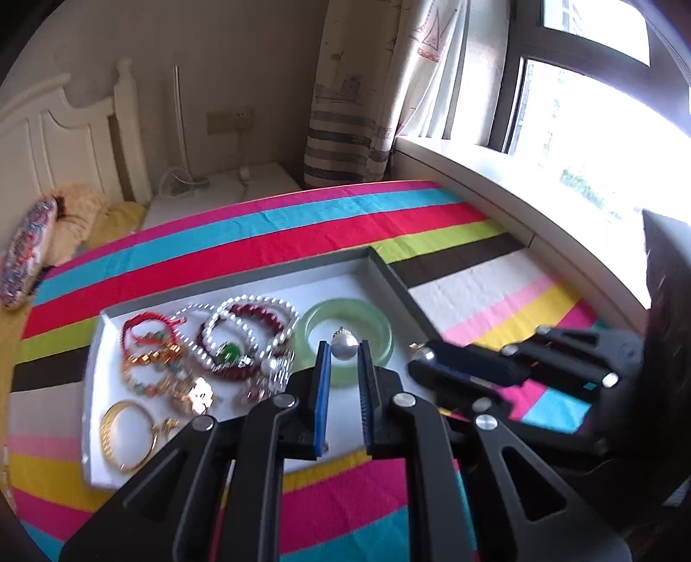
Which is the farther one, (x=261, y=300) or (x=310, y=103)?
(x=310, y=103)

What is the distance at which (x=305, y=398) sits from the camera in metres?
0.083

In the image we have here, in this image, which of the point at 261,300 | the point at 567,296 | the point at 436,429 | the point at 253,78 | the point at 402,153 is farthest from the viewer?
the point at 253,78

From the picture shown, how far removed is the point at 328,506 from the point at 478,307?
23.8 centimetres

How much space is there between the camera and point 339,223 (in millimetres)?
363

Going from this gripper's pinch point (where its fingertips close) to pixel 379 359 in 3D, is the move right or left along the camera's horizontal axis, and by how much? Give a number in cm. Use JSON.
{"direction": "right", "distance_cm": 2.6}

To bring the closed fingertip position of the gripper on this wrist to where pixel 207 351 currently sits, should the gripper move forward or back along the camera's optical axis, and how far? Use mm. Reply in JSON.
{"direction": "forward", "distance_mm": 55}

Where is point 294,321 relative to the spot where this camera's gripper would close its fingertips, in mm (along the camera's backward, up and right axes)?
(-91, 3, -42)

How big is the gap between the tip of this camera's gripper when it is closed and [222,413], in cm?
11.2

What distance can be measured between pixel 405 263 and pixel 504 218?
251mm

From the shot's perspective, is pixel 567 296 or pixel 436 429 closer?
pixel 436 429

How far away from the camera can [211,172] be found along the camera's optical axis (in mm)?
875

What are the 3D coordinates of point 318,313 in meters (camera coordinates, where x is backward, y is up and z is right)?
(-0.218, -0.023, -0.022)

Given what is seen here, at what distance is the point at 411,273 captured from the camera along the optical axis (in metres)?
0.295

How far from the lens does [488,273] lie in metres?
0.308

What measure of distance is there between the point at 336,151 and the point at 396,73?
1.078 ft

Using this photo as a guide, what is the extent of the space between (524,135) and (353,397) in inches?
38.22

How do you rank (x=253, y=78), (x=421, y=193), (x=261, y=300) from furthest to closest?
1. (x=253, y=78)
2. (x=421, y=193)
3. (x=261, y=300)

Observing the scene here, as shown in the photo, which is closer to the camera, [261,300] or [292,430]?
[292,430]

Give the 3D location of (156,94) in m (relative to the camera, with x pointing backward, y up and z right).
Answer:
(-0.568, 0.659, -0.654)

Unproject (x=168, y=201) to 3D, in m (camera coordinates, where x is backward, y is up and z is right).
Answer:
(-0.723, 0.280, -0.592)

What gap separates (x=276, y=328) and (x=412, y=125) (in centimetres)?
61.6

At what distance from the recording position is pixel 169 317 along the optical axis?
0.214 meters

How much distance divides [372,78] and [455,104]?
0.249 metres

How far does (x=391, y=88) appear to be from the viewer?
46.0cm

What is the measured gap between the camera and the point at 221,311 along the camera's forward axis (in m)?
0.212

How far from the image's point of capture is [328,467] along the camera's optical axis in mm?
147
